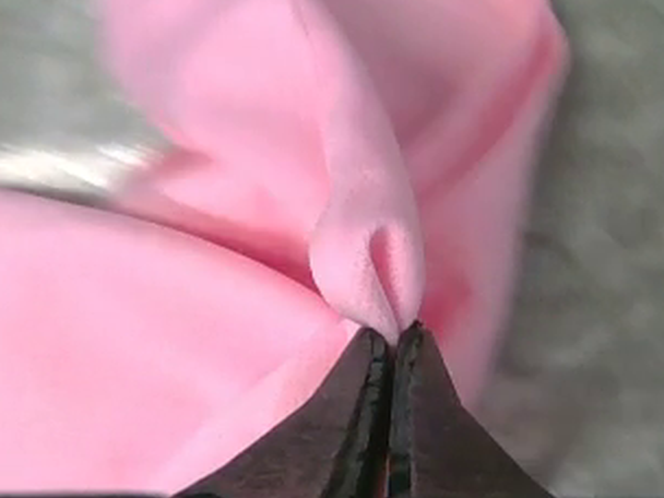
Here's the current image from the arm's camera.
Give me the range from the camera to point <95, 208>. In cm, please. Roughly 27.9 cm from the viewpoint.
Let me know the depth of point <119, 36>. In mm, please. Depth: 278 mm.
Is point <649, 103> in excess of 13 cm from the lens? yes
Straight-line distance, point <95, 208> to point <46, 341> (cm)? Approximately 4.5 cm.
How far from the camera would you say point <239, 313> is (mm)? Looks like 258 mm.
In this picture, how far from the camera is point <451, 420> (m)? 0.100 m, roughly.
